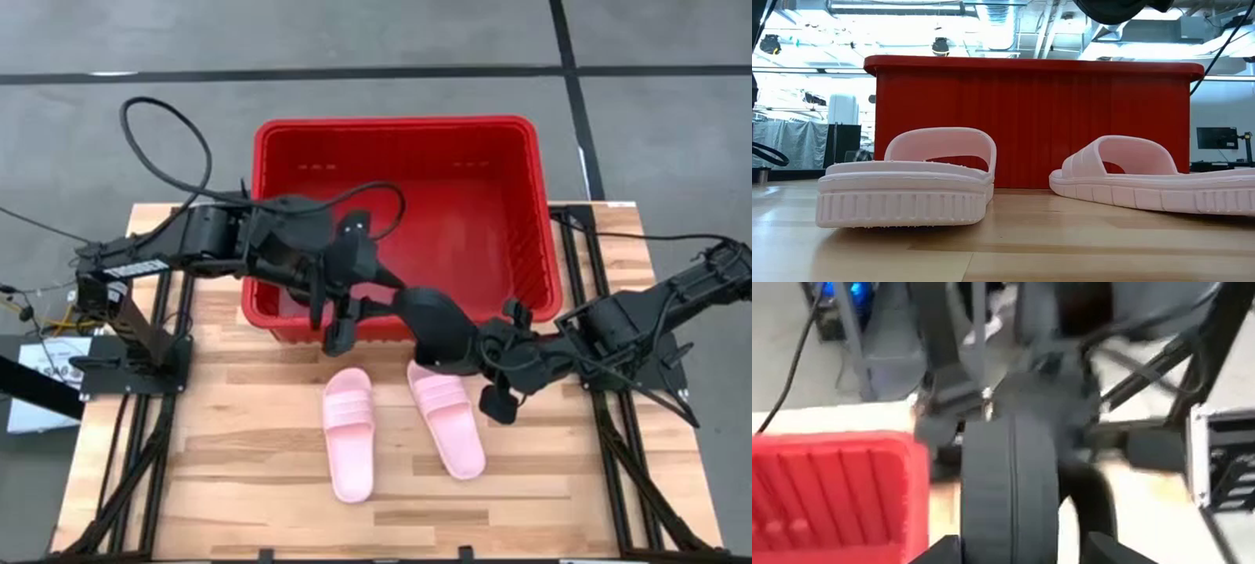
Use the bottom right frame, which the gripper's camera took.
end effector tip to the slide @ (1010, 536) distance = 0.009 m
